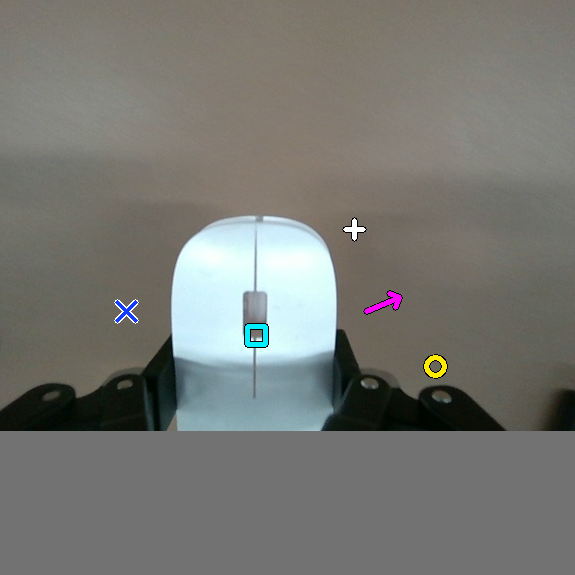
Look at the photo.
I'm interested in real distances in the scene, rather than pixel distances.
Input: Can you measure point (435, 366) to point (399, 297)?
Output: 2.2 inches.
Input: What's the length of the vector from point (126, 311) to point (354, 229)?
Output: 6.3 inches.
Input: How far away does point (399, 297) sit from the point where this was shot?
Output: 9.7 inches.
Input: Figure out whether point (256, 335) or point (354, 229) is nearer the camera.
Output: Point (256, 335).
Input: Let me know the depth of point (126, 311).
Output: 9.8 inches.
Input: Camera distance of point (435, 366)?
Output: 10.0 inches.
